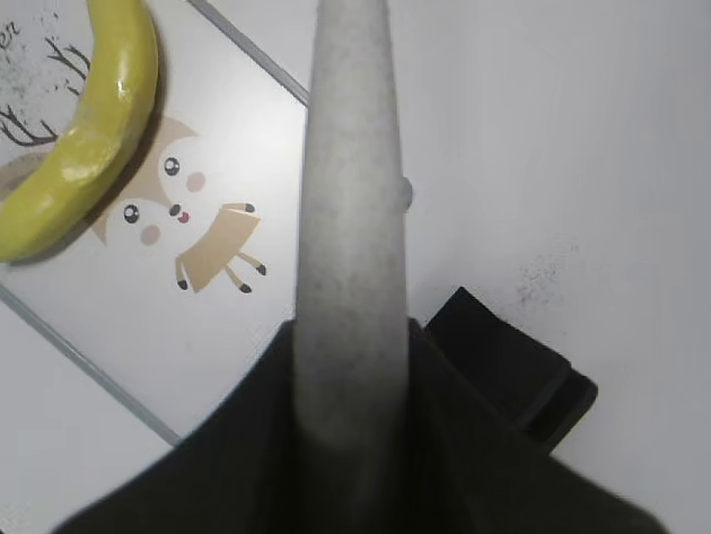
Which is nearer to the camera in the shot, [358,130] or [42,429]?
[358,130]

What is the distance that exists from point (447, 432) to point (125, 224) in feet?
1.063

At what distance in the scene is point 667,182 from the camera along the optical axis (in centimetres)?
34.5

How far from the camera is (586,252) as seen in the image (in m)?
0.350

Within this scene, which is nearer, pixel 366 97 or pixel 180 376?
pixel 366 97

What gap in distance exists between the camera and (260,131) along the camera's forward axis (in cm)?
34.8

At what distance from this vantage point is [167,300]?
357 mm

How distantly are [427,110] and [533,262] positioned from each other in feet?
0.385

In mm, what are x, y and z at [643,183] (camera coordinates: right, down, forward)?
(180, -52, 346)

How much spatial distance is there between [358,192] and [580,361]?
1.015 ft

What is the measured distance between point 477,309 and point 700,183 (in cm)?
15.8

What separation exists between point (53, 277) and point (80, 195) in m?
0.066

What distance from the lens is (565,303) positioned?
1.158ft

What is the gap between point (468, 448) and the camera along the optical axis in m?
0.073

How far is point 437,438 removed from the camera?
7.6 cm

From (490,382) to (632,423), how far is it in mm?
149

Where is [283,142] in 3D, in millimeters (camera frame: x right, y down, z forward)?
(-45, -79, 348)

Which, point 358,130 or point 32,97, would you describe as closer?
point 358,130

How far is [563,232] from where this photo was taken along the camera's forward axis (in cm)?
35.0

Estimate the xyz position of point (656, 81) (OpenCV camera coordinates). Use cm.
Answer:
(18.6, -11.4, 34.1)

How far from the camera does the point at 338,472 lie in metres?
0.085
